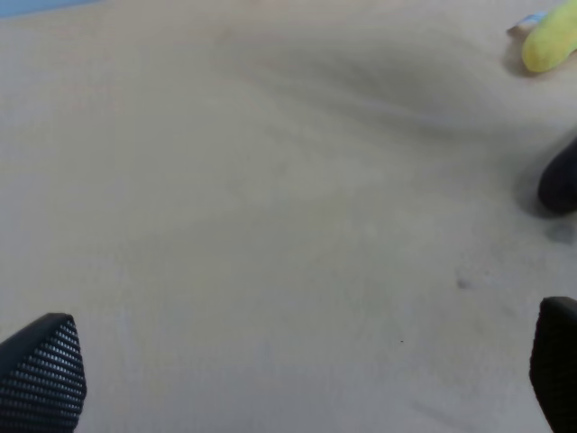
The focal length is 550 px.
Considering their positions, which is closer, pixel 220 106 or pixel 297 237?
pixel 297 237

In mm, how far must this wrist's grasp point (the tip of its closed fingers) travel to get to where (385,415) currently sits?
257

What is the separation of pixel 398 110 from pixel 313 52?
113 millimetres

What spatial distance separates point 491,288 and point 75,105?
0.40 m

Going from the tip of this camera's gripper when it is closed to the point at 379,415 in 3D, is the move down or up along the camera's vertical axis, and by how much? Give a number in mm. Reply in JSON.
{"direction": "down", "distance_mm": 98}

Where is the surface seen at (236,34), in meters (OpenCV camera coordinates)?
(-0.056, -0.189, 0.572)

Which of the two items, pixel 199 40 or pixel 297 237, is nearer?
pixel 297 237

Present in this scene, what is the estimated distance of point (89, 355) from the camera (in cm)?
37.8

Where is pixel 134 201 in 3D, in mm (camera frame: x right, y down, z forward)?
(-128, -13, 453)

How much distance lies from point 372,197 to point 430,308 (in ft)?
0.34

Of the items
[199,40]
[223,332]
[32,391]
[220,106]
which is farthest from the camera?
[199,40]

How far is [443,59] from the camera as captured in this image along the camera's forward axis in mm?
541

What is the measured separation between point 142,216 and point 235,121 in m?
0.12

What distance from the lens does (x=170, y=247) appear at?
0.43 metres

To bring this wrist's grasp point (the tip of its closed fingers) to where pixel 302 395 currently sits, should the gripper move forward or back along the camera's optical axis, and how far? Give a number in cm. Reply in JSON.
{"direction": "forward", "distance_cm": 23.9}

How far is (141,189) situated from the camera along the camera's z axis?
0.46m

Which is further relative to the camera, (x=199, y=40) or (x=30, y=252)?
(x=199, y=40)

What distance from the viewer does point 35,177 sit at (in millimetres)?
469

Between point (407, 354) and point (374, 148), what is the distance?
0.19 meters

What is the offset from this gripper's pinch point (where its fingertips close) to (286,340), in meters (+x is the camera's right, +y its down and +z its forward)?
(-0.007, 0.057, 0.261)

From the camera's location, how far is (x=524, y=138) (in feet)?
1.57

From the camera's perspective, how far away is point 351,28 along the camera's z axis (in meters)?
0.57

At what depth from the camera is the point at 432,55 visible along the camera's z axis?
545mm

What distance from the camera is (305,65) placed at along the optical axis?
1.780 feet

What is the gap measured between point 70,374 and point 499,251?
363 mm

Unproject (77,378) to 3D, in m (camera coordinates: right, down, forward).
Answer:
(-0.045, 0.034, 0.118)

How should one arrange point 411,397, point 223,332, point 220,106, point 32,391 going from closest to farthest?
point 32,391 < point 411,397 < point 223,332 < point 220,106
